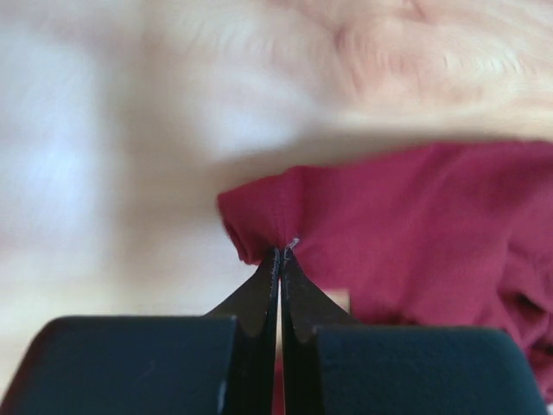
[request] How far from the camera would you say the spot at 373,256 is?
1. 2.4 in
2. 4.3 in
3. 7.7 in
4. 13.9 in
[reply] 3
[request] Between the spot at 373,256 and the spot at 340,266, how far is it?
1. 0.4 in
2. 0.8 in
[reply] 2
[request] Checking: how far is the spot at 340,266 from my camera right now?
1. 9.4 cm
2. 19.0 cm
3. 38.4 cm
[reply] 2
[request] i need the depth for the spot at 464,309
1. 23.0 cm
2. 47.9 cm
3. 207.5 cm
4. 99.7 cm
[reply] 1
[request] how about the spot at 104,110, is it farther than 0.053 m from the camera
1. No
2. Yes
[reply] 2
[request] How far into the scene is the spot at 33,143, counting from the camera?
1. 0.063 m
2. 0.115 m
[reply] 2
